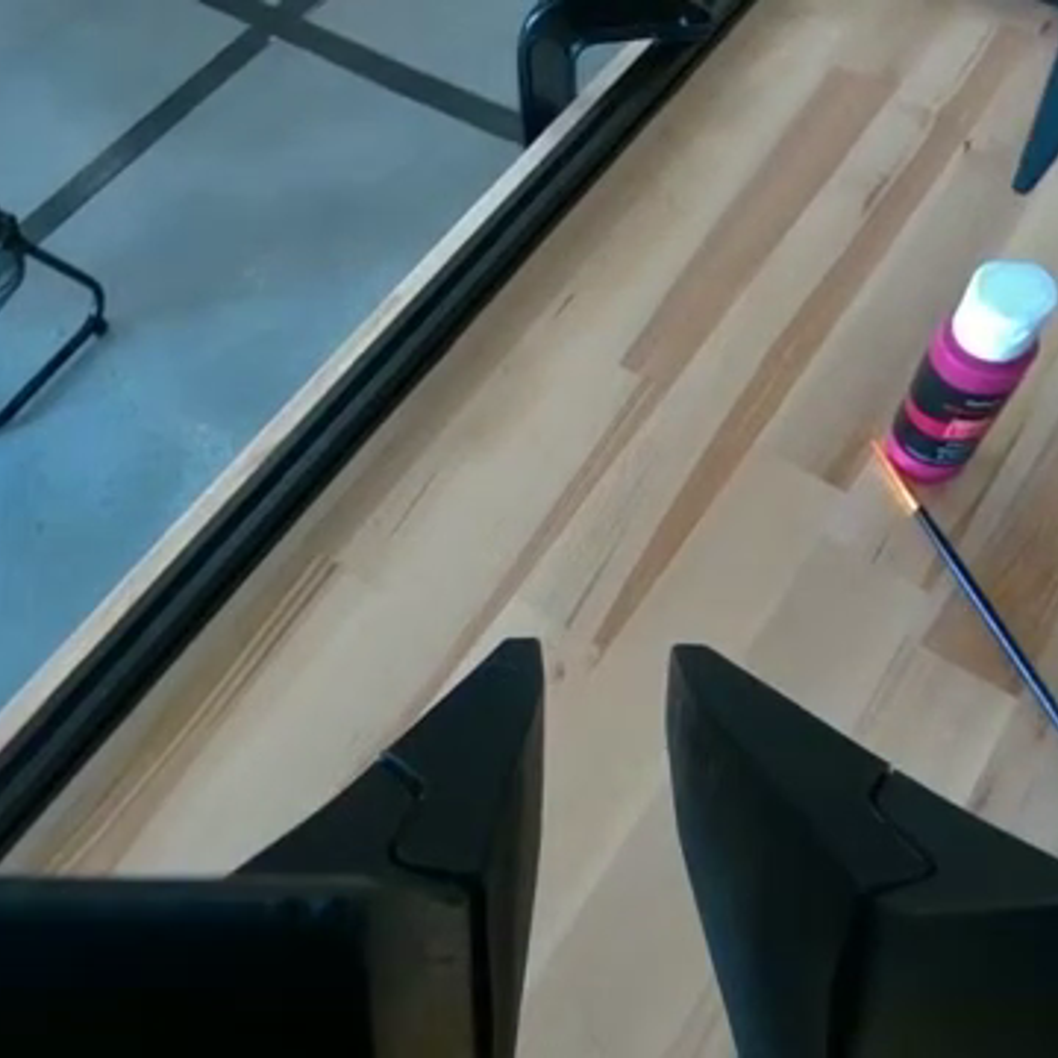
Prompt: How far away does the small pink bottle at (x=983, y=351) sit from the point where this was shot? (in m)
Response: About 0.315 meters

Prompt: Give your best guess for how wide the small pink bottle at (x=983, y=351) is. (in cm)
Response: About 3.1 centimeters

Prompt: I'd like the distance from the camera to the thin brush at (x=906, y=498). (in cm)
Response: About 38.0 centimeters

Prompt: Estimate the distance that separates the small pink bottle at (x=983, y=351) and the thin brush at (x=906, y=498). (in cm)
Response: About 8.0 centimeters

